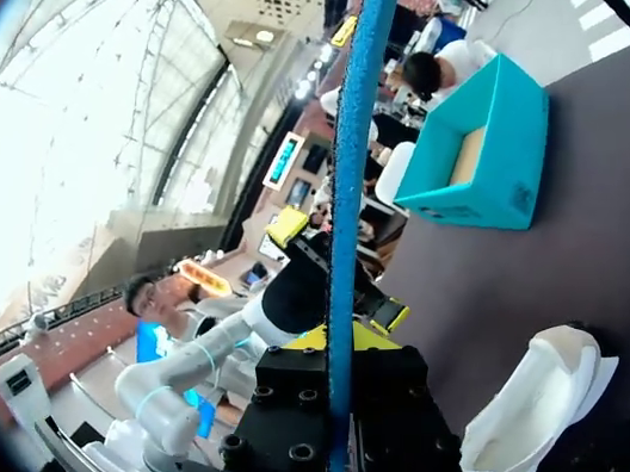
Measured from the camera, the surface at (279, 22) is four hundred fifty-one centimetres away.
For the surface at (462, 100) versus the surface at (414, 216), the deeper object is the surface at (414, 216).
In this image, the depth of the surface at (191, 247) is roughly six hundred seventy centimetres.
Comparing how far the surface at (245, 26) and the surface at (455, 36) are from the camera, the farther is the surface at (245, 26).
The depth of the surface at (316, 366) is seven centimetres.
